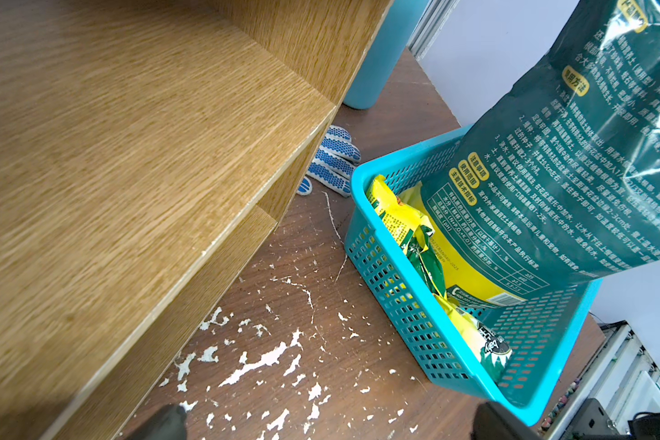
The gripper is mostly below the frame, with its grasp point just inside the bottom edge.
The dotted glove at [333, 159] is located 38.5 cm from the end effector's fingertips.
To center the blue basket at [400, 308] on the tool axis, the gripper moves 8.2 cm right and 11.6 cm down.
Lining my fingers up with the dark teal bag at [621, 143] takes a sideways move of 23.3 cm right.
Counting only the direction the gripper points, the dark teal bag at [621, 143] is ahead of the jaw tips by 18.4 cm.
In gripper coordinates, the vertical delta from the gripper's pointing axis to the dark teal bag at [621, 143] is 4.8 cm up.
